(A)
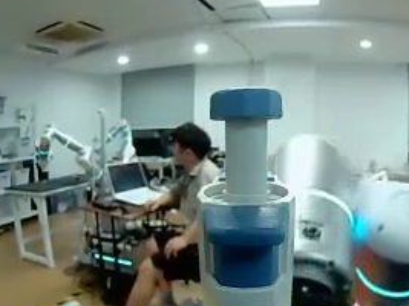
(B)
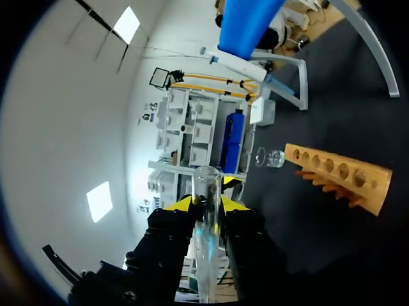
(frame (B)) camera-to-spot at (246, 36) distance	0.16 metres.
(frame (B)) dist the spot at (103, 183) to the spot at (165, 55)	2.69 metres.
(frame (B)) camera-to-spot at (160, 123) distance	2.34 metres.
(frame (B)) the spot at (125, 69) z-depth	1.82 metres.
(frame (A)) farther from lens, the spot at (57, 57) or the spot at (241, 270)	The spot at (57, 57).
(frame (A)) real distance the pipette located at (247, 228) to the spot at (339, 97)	5.35 metres.
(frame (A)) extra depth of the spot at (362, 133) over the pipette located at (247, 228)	4.69 metres.
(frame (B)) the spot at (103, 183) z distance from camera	1.74 metres.
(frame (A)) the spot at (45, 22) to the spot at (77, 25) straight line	0.44 metres.
